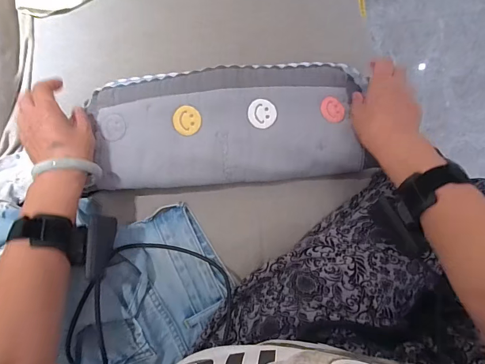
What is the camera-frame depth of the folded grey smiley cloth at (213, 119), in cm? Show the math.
Edge pixels: (86, 105), (364, 85)
True span across the line of sight ≈ 34.9 cm
Span in pixels = √((364 − 86)² + (105 − 85)²) = 279 px
Focal length ≈ 340 px
Depth = focal length × true span ÷ span in pixels = 340 × 34.9 ÷ 279 = 42.5 cm
